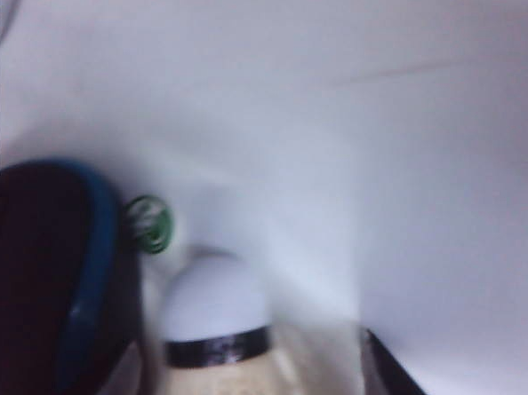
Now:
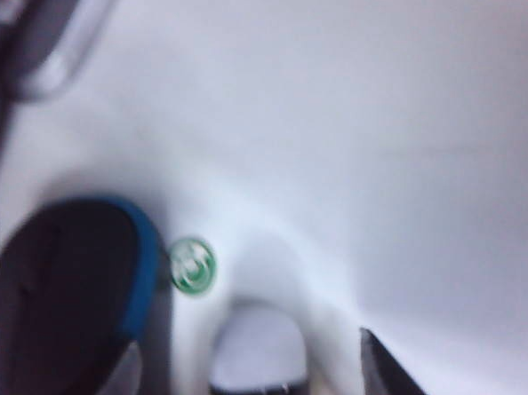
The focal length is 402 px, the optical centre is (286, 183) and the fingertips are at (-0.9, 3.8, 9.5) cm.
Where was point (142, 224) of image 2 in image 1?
[96, 186]
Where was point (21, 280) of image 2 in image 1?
out of view
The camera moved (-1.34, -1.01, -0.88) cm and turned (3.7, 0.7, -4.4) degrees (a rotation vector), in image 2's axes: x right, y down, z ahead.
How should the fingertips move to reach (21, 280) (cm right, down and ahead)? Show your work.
In image 1: out of view, so can't triangulate
Estimated depth ≈ 11.2 cm
Right of the camera = (x - centre x) · depth / focal length = (21 - 286) · 11.2 / 402 = -7.4 cm
Down from the camera = (y - centre y) · depth / focal length = (280 - 183) · 11.2 / 402 = 2.7 cm
From the fingertips = (right, down, depth) - fingertips = (-7.4, 2.7, 11.2) - (-0.9, 3.8, 9.5) = (-6.5, -1.1, 1.7) cm
Between the fingers? no
